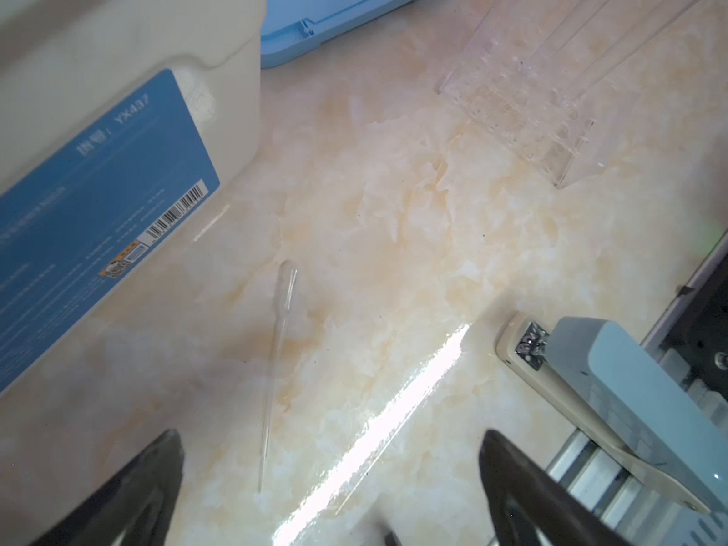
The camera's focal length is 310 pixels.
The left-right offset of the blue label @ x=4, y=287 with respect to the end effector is 4.8in left.
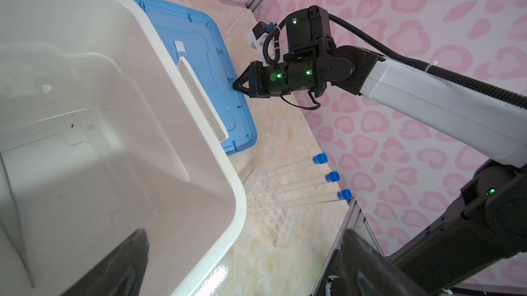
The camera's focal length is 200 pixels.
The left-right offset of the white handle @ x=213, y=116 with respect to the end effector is 1.1in left.
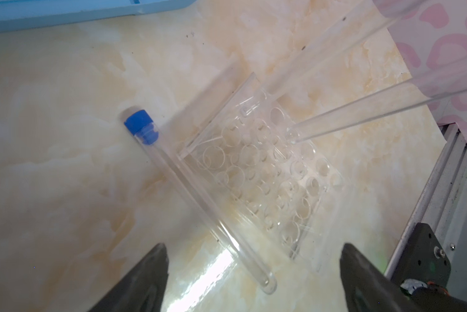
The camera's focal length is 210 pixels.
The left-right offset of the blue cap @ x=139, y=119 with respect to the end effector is 2.9in left.
